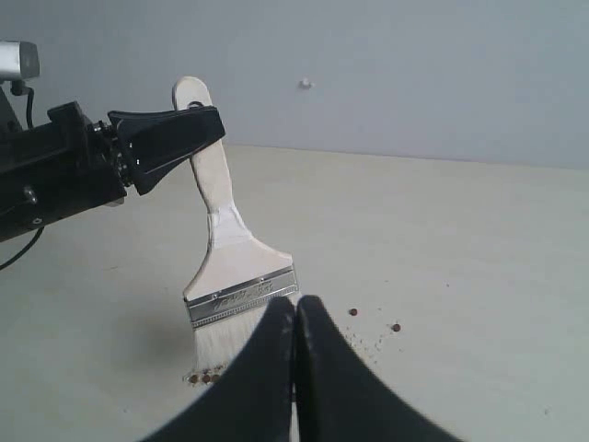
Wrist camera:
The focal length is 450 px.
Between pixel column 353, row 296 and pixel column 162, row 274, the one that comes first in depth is pixel column 353, row 296.
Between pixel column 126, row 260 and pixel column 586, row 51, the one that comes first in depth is pixel column 586, row 51.
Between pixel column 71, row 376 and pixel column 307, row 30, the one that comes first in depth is pixel column 71, row 376.
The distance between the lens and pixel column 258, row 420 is 65 mm.
